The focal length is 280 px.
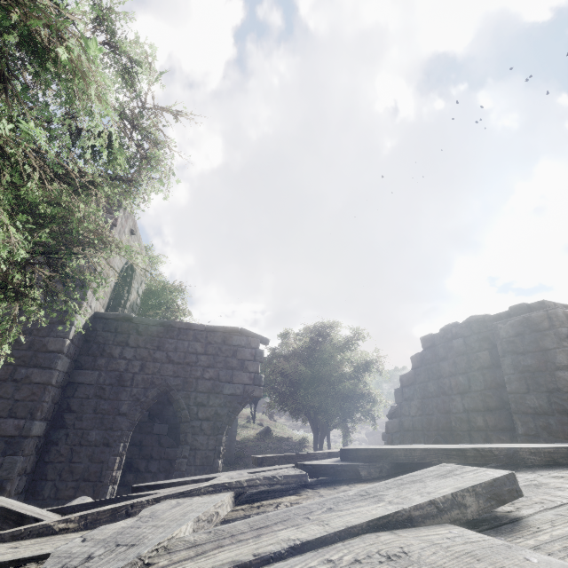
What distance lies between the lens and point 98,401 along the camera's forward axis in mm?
8656

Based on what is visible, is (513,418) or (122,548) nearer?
(122,548)

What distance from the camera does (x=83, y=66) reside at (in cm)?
141

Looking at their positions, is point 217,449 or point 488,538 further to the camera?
point 217,449

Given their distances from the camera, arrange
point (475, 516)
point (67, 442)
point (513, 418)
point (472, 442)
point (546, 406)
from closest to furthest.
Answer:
point (475, 516), point (546, 406), point (513, 418), point (472, 442), point (67, 442)

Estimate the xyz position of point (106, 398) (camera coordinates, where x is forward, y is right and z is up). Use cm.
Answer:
(874, -545, -351)

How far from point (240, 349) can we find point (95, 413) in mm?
4702

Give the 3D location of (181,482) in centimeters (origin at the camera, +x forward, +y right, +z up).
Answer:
(339, -123, -237)

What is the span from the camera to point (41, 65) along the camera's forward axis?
140 centimetres

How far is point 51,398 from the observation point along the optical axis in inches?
307

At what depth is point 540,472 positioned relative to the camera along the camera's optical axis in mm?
2139

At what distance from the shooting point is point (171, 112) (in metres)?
3.52

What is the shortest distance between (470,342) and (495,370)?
874 mm

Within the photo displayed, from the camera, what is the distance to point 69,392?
8.56 metres

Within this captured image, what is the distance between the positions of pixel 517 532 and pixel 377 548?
688mm

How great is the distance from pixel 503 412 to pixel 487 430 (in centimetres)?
62

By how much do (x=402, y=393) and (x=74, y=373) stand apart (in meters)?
10.3

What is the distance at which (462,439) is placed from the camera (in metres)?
6.86

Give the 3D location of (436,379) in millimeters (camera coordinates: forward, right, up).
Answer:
(7898, 4233, -2653)

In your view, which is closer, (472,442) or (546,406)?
(546,406)

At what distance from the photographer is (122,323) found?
32.1ft

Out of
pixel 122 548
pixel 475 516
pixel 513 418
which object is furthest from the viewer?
pixel 513 418

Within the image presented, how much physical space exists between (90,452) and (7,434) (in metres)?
2.04
